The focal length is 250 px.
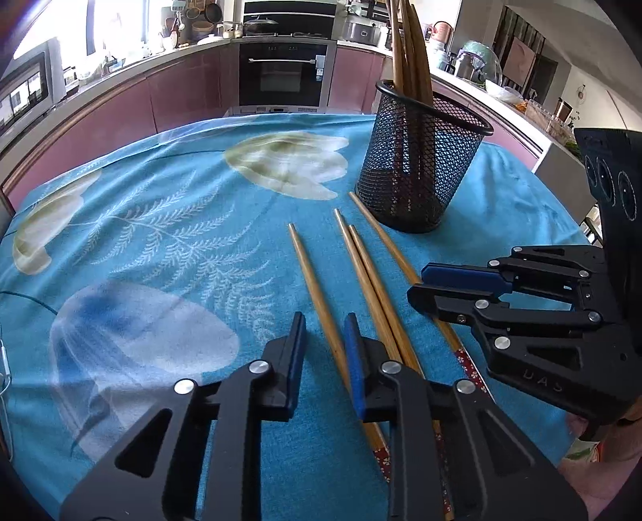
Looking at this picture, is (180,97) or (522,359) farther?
(180,97)

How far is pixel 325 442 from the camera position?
92 millimetres

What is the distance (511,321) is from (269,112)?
7.975 ft

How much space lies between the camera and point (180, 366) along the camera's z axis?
10.2cm

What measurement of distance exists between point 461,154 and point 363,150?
0.14m

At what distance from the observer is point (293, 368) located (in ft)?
0.27

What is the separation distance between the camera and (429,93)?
0.15 metres

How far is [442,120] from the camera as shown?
109 mm

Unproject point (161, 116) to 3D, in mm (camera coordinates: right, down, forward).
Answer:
(-700, -611, 757)

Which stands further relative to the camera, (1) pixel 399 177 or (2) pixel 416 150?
(1) pixel 399 177

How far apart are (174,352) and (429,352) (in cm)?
14.1

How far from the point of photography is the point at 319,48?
150.0 centimetres

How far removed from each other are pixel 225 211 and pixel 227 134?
0.12m

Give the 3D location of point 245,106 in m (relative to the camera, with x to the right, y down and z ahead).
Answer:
(-0.725, -1.408, 1.886)

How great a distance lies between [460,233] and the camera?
0.19 m

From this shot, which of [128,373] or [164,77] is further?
[164,77]

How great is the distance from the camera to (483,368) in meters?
0.12

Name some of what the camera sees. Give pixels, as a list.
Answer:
- counter (146,71)
